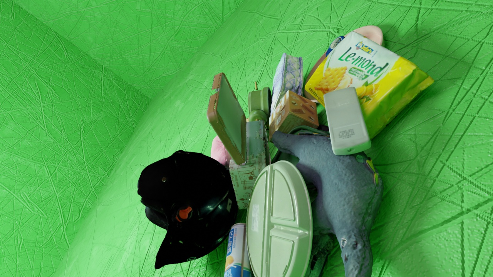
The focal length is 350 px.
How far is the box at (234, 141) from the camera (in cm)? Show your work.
Endpoints: (219, 73), (246, 208)
Physical size ≈ 29.4 cm
Size in the image = √((246 - 219)² + (208 - 73)²) = 138 px
Depth = focal length × physical size / size in the image = 350 × 29.4 / 138 = 74.6 cm
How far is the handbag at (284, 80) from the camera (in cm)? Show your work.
Endpoints: (301, 57), (270, 114)
Physical size ≈ 17.2 cm
Size in the image = √((301 - 270)² + (114 - 57)²) = 65 px
Depth = focal length × physical size / size in the image = 350 × 17.2 / 65 = 92.6 cm
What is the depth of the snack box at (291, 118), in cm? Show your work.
Endpoints: (269, 125), (319, 125)
Physical size ≈ 11.5 cm
Size in the image = 319 - 269 = 50 px
Depth = focal length × physical size / size in the image = 350 × 11.5 / 50 = 80.5 cm
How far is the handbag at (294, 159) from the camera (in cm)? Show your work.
Endpoints: (324, 125), (309, 191)
Physical size ≈ 13.8 cm
Size in the image = √((324 - 309)² + (191 - 125)²) = 68 px
Depth = focal length × physical size / size in the image = 350 × 13.8 / 68 = 71.0 cm
